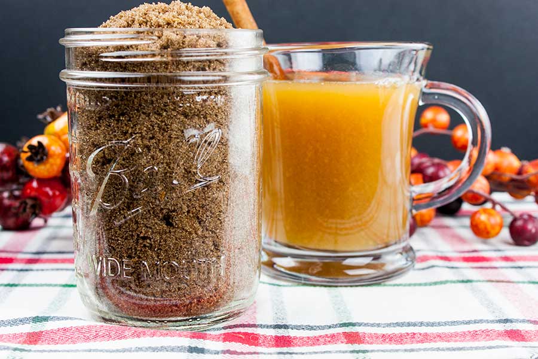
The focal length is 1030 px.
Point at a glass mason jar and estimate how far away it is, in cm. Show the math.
Location: (165, 172)
Edges: (160, 30), (170, 325)
Size in pixels = √((170 − 160)² + (325 − 30)²) = 295 px
Physical size ≈ 11.7 cm
Distance from the camera = focal length × physical size ÷ size in pixels = 1030 × 11.7 ÷ 295 = 40.9 cm
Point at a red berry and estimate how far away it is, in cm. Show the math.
Location: (46, 194)
Edges: (24, 185), (66, 201)
Size in pixels = √((66 − 24)² + (201 − 185)²) = 45 px
Physical size ≈ 2.4 cm
Distance from the camera = focal length × physical size ÷ size in pixels = 1030 × 2.4 ÷ 45 = 54.9 cm
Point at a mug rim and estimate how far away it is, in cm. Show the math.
Location: (350, 45)
Edges: (266, 46), (431, 45)
Size in pixels = √((431 − 266)² + (46 − 45)²) = 165 px
Physical size ≈ 7.4 cm
Distance from the camera = focal length × physical size ÷ size in pixels = 1030 × 7.4 ÷ 165 = 46.2 cm
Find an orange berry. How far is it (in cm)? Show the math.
Location: (43, 156)
Edges: (20, 155), (65, 157)
Size in pixels = √((65 − 20)² + (157 − 155)²) = 45 px
Physical size ≈ 2.3 cm
Distance from the camera = focal length × physical size ÷ size in pixels = 1030 × 2.3 ÷ 45 = 52.6 cm
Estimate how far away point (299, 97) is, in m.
0.463
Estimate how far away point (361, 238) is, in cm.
47.9
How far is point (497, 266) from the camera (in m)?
0.506
